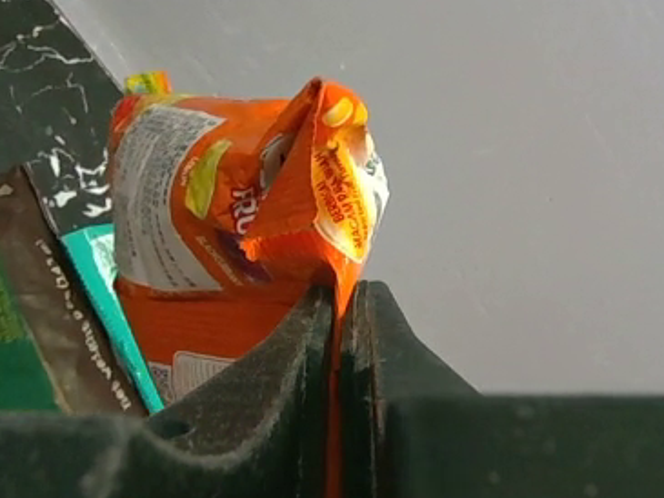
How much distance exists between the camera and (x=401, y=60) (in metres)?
0.415

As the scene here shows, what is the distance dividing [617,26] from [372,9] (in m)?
0.135

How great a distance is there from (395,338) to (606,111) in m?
0.331

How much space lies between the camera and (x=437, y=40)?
1.312 feet

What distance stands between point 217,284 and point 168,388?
0.046 metres

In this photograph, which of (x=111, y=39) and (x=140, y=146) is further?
(x=111, y=39)

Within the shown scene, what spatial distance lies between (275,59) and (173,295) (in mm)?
301

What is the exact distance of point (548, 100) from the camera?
0.398m

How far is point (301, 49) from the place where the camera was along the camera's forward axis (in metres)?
0.432

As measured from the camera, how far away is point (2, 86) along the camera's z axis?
1.319 ft

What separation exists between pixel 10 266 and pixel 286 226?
0.794 feet

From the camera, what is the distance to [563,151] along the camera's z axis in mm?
412

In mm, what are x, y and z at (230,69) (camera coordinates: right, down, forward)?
(-64, -114, 456)

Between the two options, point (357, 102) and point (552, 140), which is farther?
point (552, 140)

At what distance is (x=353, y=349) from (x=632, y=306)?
40.3 centimetres

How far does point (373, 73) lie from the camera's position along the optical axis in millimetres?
425

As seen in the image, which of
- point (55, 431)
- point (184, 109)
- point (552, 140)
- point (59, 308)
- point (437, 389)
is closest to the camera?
point (55, 431)

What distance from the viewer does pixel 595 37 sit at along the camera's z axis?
368 mm

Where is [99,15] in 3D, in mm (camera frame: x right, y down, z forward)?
(-148, -149, 460)

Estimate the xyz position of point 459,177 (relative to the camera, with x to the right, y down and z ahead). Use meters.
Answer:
(0.080, -0.045, 0.446)

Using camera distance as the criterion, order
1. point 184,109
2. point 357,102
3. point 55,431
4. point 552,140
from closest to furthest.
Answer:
point 55,431, point 357,102, point 184,109, point 552,140

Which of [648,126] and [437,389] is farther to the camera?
[648,126]

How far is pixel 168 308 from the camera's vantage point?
0.173 m
